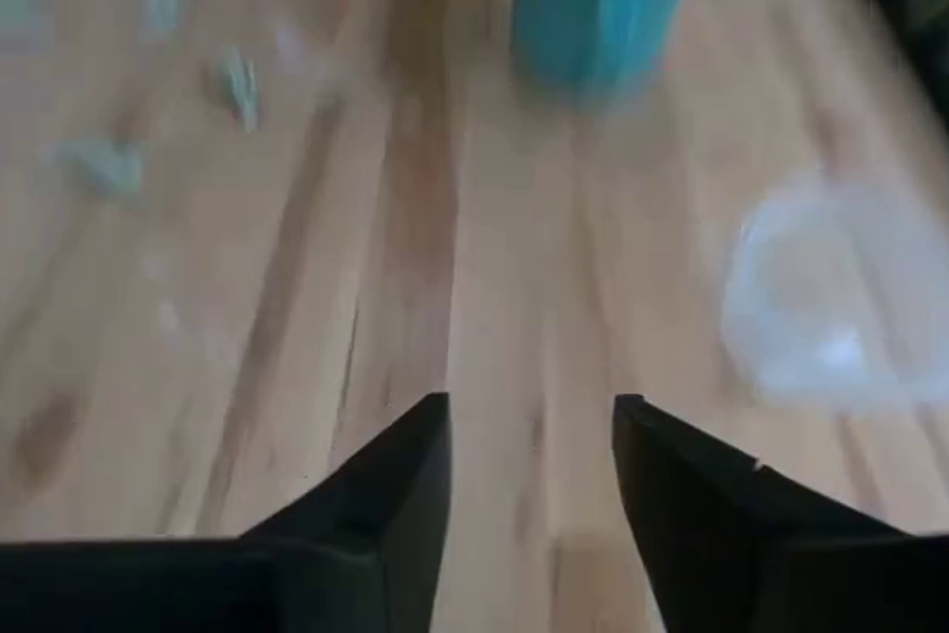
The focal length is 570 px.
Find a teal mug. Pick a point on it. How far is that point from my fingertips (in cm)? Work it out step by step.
Where the fingertips would meet: pixel (541, 416), depth: about 10.9 cm
Teal mug: pixel (587, 43), depth: about 32.4 cm
Forward = object depth - fingertip depth = 32.4 - 10.9 = 21.5 cm
Right of the fingertips: about 4.8 cm
Down from the fingertips: about -17.6 cm
Total distance = sqrt(forward^2 + right^2 + down^2) = sqrt(21.5^2 + 4.8^2 + (-17.6)^2) = 28.2 cm
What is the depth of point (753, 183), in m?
0.335
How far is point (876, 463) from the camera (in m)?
0.248
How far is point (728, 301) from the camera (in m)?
0.286
